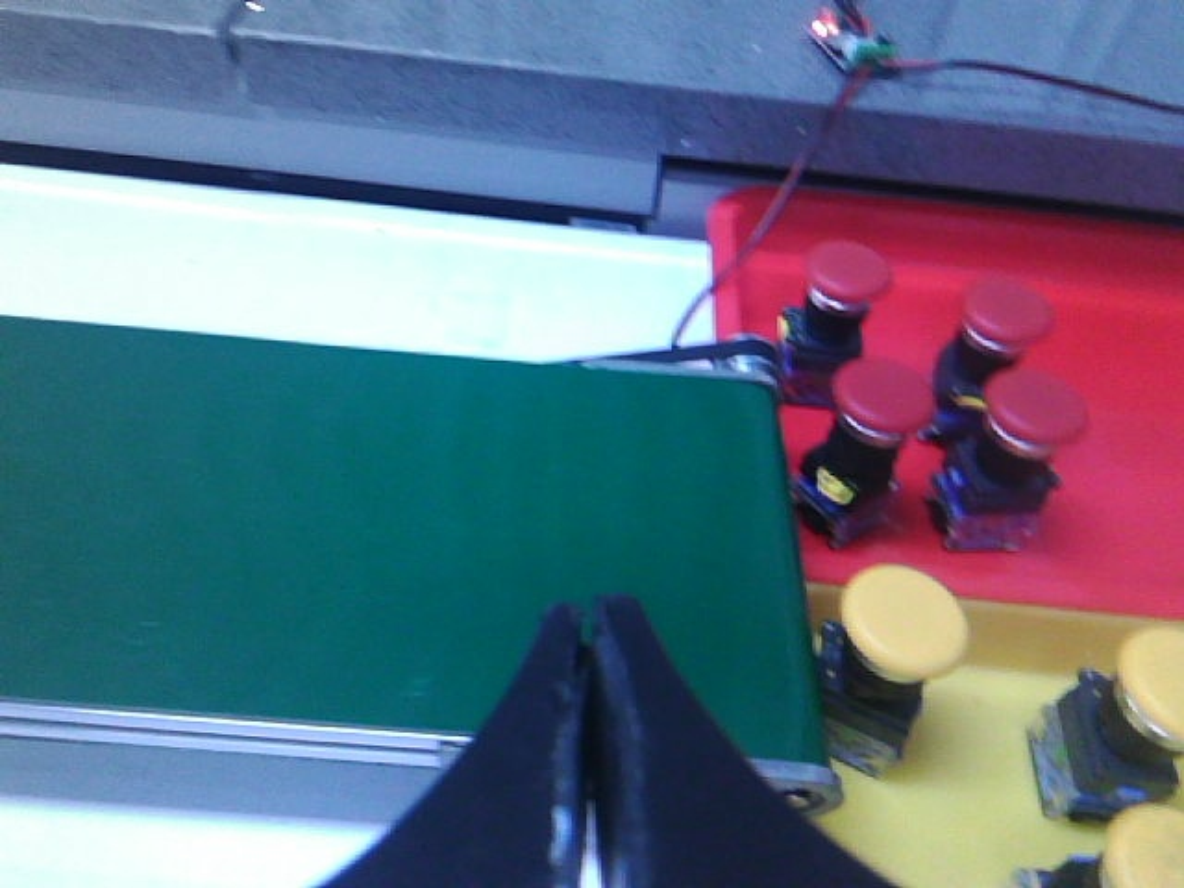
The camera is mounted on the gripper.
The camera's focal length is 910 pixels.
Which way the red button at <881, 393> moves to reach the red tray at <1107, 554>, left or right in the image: right.
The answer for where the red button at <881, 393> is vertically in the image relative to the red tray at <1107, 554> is up.
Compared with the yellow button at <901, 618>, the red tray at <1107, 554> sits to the right in the photo.
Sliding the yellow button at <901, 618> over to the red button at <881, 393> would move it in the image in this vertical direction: up.
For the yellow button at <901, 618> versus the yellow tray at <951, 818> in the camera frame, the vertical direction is up.
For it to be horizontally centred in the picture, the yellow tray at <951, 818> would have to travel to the left.
